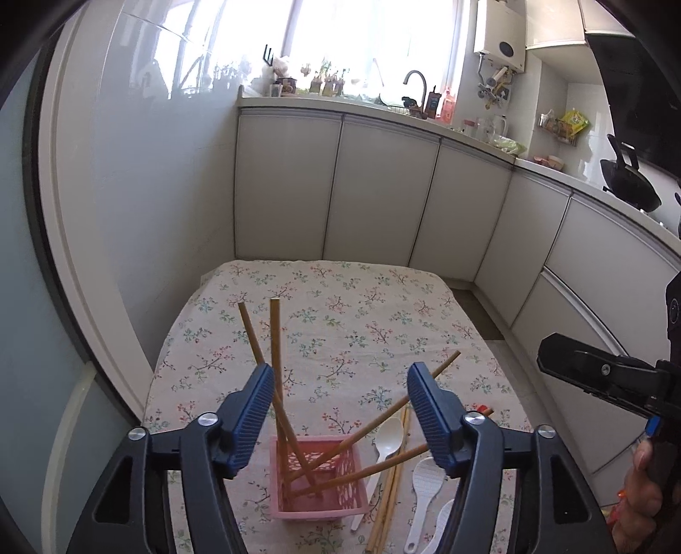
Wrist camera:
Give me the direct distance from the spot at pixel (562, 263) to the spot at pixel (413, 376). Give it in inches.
I get 38.8 inches.

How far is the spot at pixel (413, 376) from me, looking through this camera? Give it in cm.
That's 10.6 centimetres.

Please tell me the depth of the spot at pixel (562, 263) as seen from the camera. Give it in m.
I'd say 0.696 metres.

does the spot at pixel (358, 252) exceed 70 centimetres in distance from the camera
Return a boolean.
true

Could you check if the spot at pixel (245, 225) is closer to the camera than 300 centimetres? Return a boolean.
true

